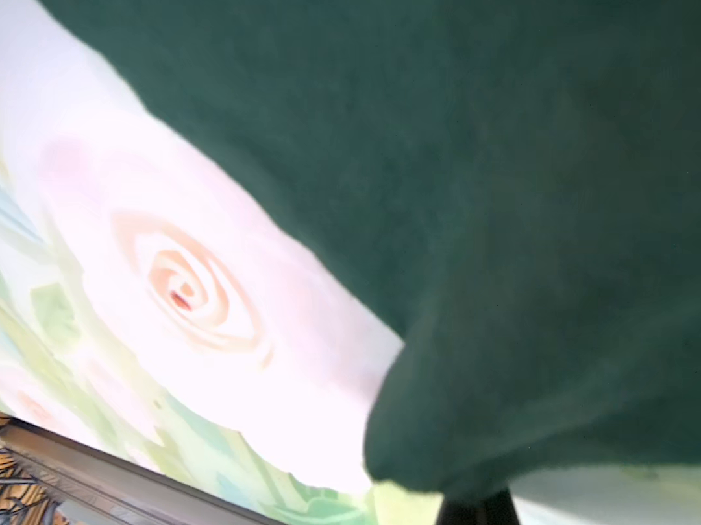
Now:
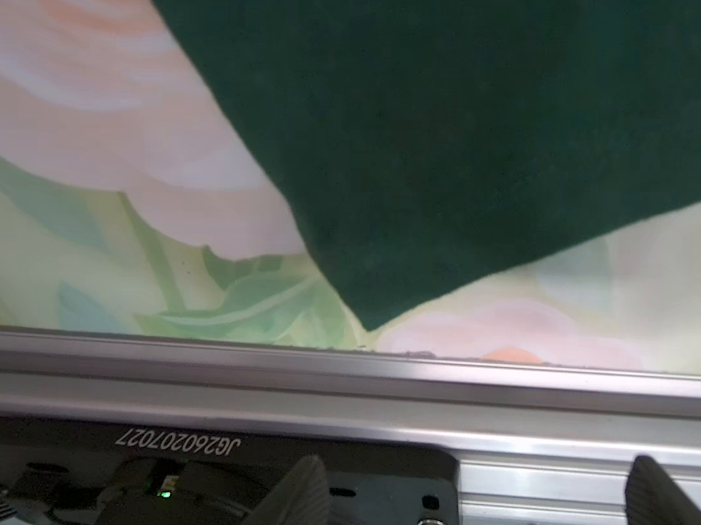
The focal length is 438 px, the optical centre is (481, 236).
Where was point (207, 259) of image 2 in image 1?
[292, 480]
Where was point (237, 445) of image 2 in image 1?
out of view
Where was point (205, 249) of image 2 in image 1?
[290, 475]
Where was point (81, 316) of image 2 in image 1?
[231, 495]
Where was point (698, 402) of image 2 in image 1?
out of view
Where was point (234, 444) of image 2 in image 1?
out of view
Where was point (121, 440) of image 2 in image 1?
out of view
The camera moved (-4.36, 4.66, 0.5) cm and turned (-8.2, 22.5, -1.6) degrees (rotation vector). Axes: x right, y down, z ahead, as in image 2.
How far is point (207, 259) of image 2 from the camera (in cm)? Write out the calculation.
Match in image 1: (292, 480)
Lens distortion: small, but non-square pixels can throw off triangulation
Depth: about 10.8 cm
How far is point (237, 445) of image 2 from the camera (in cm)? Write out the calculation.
Match in image 1: out of view, so can't triangulate
Depth: about 15.4 cm
